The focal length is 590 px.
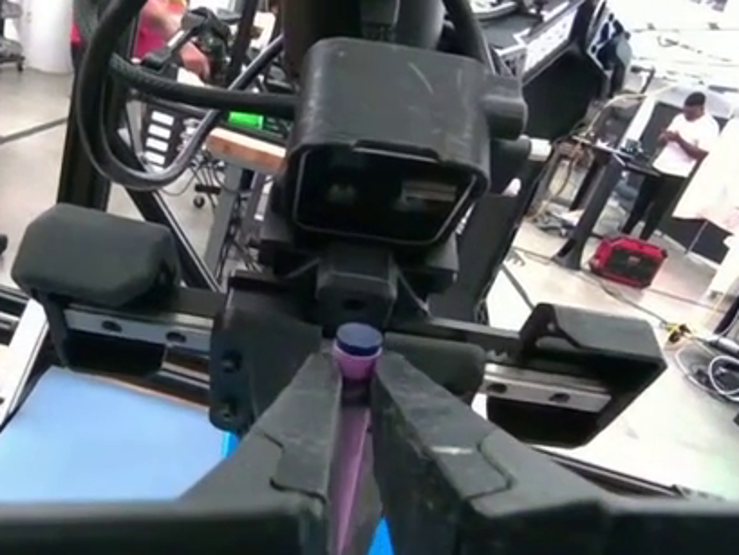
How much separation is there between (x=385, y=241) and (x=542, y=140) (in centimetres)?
36.3

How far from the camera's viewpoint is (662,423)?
2.996 m

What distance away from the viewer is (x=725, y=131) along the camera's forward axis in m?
4.388

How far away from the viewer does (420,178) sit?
151 millimetres

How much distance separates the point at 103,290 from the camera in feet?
0.508

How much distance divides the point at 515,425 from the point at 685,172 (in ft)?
16.163

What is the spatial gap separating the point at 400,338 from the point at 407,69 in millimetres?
72

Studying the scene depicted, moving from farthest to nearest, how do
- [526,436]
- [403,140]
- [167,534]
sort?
[526,436]
[403,140]
[167,534]

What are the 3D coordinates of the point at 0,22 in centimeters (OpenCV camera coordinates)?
(-181.6, -126.3, 270.1)

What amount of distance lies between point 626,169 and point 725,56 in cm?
93.9

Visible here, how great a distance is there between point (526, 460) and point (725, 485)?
10.086ft

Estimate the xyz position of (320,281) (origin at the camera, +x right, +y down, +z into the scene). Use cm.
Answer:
(-1.4, 0.1, 16.7)

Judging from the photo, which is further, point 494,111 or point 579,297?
point 579,297

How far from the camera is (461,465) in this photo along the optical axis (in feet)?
0.224

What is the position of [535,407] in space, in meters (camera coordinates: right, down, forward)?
(0.056, 0.045, 0.211)

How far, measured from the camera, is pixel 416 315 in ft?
0.595

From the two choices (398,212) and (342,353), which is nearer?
(342,353)

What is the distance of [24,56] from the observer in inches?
158.92

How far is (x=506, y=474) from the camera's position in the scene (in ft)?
0.219

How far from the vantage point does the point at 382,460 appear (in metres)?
0.093

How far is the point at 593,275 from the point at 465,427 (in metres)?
4.847

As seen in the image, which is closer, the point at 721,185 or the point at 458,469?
the point at 458,469

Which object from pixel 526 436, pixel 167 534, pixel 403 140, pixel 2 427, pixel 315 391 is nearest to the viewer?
pixel 167 534
